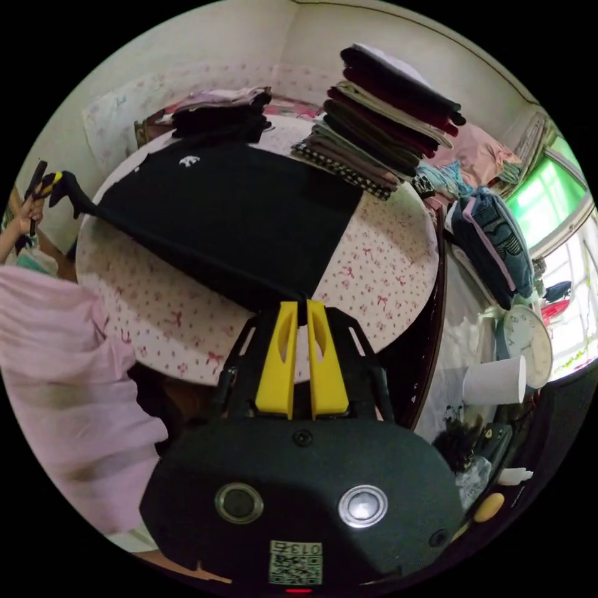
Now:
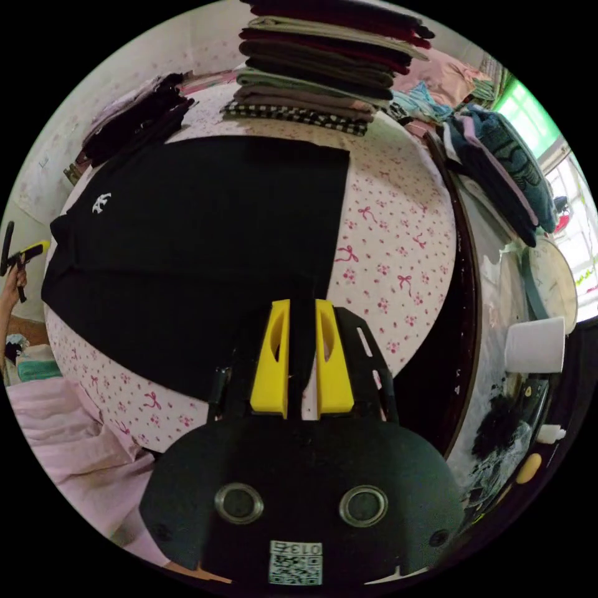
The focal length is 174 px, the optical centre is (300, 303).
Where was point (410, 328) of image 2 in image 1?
[379, 331]
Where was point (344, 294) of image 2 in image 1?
[339, 293]
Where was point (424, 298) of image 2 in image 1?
[394, 316]
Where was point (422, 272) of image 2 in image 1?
[396, 300]
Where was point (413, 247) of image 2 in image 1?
[394, 283]
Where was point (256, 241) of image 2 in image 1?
[295, 245]
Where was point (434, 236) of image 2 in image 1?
[413, 281]
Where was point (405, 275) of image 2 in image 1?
[383, 296]
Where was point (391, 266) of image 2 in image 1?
[375, 288]
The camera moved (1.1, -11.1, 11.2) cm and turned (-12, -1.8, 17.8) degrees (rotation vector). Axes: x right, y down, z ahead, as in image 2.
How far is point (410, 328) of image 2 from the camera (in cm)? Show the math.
Match in image 1: (379, 331)
Lens distortion: too large to triangulate
Depth by eye ≈ 24.3 cm
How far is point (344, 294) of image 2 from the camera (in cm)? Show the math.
Match in image 1: (339, 293)
Lens distortion: small
Without the rotation = (339, 293) rotated by (12, 1.8, -17.8) degrees = (335, 243)
Shift in y = 243 - 294 = -51 px
Pixels from centre = 243 - 303 = -60 px
Depth = (focal length * move down - pixels from centre * move ahead) / shift = (174 * (-11.1) - (-60) * 11.2) / (-51) = (-1931.4 - (-672)) / (-51) = -1259.4 / (-51) = 24.7 cm
